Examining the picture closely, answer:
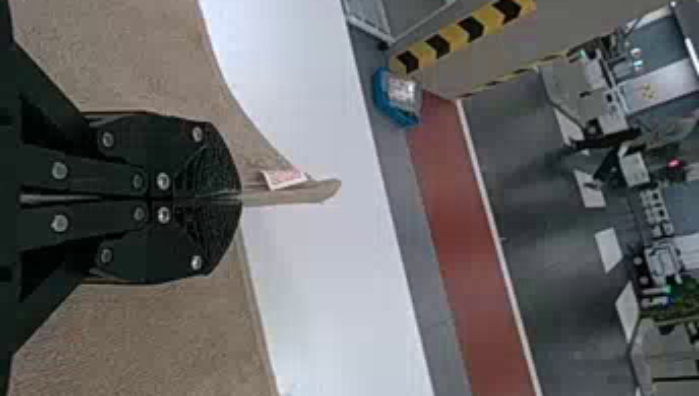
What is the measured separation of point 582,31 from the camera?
2296 millimetres

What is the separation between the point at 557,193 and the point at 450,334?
3396 millimetres

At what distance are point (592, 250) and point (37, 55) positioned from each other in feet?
20.478

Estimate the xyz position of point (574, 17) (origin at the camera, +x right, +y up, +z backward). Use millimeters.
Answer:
(1142, 920, -2131)

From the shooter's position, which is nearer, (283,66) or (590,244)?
(283,66)

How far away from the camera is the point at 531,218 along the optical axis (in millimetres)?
3874

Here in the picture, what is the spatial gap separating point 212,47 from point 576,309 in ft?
15.077

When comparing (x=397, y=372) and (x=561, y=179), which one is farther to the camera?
(x=561, y=179)

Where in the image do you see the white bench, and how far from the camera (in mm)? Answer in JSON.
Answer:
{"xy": [328, 279], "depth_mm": 399}

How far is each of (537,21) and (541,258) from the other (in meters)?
2.296

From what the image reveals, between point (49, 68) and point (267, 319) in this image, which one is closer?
point (49, 68)

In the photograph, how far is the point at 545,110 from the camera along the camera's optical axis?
18.953 feet

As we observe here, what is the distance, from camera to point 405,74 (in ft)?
7.884

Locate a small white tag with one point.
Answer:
(285, 177)

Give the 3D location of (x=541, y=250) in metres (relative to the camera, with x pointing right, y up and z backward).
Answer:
(1.723, -0.475, -3.811)

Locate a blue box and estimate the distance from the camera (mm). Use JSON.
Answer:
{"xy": [383, 104], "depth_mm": 2169}

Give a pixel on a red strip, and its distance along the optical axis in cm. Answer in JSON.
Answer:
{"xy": [474, 289], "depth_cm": 258.5}

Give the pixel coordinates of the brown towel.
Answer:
(135,358)

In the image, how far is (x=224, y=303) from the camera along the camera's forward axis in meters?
0.299

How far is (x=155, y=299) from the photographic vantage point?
267mm

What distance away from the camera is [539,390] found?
9.489ft

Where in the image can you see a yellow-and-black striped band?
(468, 29)

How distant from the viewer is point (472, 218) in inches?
112.33
